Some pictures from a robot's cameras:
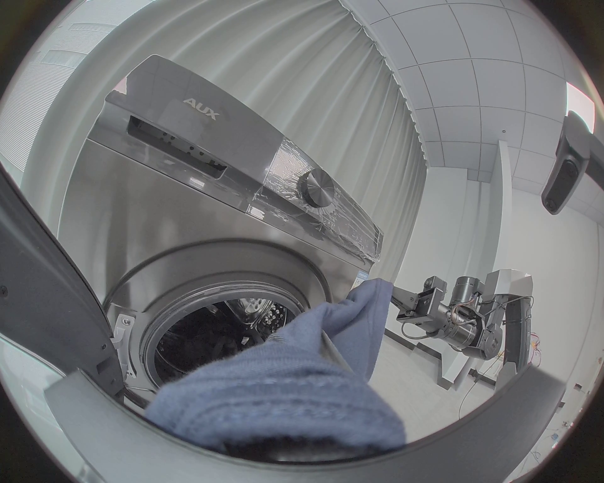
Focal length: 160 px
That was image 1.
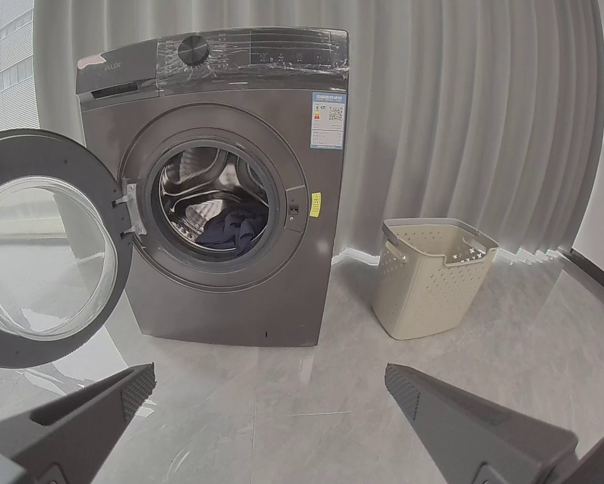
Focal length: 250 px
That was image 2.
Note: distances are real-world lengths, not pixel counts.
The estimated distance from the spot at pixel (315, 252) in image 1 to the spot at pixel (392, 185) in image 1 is 1677 mm.
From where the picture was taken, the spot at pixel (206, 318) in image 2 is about 674 mm away.
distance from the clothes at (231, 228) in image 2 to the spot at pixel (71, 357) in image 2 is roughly 717 mm
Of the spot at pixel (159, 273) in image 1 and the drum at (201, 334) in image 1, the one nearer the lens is the spot at pixel (159, 273) in image 1.
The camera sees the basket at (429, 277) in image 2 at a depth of 688 mm.
